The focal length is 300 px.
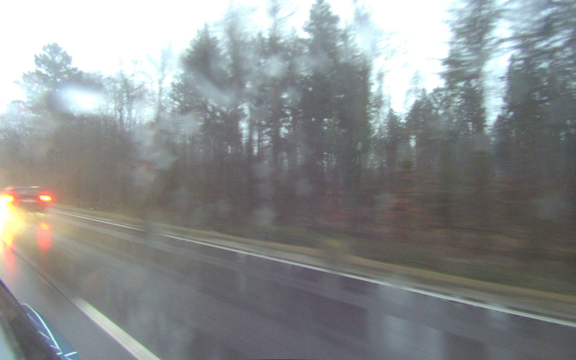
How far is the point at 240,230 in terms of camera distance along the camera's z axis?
16.9 metres

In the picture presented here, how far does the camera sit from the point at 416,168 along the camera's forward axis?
53.2 feet

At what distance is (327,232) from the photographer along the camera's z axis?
64.7ft

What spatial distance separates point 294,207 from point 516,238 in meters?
15.1

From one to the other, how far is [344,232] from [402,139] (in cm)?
839

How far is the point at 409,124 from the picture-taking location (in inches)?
644

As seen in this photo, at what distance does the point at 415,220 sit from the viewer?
15871 mm

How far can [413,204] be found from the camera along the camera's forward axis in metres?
16.0

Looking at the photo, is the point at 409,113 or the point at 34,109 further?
the point at 34,109

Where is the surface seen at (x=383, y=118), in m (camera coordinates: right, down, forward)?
(4.94, -2.90, 14.85)

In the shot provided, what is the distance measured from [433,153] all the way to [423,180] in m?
2.49

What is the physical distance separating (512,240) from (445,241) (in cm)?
401

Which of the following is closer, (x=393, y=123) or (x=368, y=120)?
(x=368, y=120)

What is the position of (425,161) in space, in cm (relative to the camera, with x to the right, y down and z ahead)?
(798, -95, 1687)

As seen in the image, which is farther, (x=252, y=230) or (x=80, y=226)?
(x=252, y=230)

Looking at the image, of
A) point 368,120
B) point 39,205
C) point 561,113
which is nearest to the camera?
point 39,205

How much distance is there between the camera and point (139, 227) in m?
11.8

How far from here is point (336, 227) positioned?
19566 millimetres

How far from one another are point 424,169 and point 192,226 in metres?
14.1

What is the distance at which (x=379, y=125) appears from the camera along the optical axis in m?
15.0

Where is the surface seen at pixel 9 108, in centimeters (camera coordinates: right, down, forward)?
(-4945, -1229, 5398)

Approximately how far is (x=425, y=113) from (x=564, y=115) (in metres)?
23.3

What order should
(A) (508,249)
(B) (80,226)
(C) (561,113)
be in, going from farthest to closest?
(C) (561,113)
(A) (508,249)
(B) (80,226)
